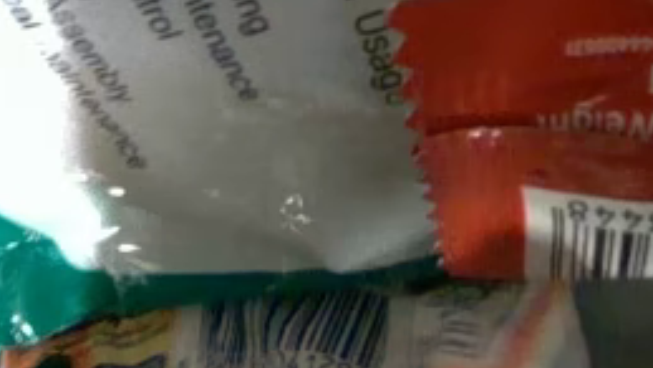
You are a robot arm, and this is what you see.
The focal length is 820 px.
1. Tell me if point [558, 255] is beyond 37 mm from the camera.
[A] No
[B] Yes
B
2. Would point [172, 218] be more than 60 mm from the camera in this shot?
[A] Yes
[B] No
A
3. Point [359, 114]: less than 100 mm from camera?
[A] Yes
[B] No
A
